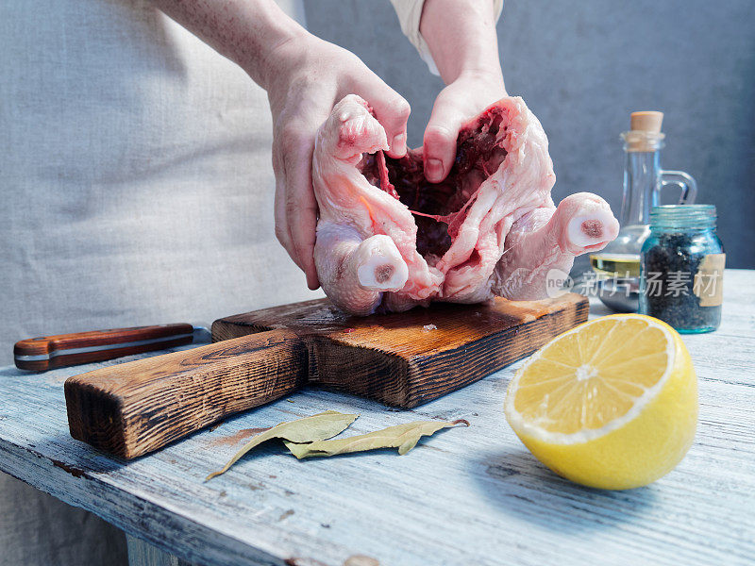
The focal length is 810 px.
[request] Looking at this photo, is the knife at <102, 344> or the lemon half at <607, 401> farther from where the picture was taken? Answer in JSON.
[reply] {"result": "knife"}
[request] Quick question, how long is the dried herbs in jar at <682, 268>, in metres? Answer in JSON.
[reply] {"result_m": 0.086}
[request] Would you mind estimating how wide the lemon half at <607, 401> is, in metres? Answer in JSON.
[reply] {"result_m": 0.071}
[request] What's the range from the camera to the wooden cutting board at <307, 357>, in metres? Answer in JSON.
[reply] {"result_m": 0.451}
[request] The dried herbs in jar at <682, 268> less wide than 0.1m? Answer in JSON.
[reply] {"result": true}
